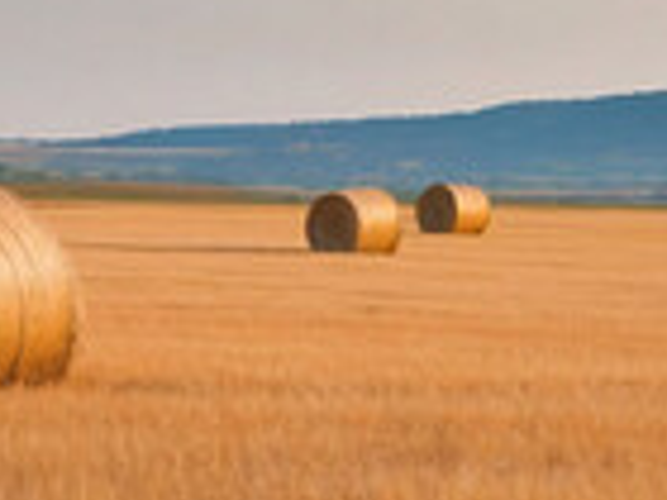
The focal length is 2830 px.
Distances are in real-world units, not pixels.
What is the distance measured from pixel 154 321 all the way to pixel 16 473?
37.7 feet

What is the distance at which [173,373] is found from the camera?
17372 millimetres

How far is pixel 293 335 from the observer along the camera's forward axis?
2169 centimetres

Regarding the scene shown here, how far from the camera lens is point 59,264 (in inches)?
678

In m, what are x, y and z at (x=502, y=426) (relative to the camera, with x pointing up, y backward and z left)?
(-0.86, -14.09, -0.81)

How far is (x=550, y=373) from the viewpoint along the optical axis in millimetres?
17903

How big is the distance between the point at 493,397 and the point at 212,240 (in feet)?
107

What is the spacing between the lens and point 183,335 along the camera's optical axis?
21.3 meters

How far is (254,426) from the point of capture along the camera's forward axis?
14.0 metres

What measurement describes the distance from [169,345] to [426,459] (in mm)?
7449

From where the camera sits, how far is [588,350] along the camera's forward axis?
2106 cm

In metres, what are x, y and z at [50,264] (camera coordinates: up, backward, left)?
(-0.09, -17.06, 1.70)

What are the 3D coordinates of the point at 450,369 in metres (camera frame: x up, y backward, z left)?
(-0.75, -18.12, -0.71)

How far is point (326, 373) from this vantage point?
1740 cm

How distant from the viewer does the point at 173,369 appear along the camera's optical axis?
17.7m
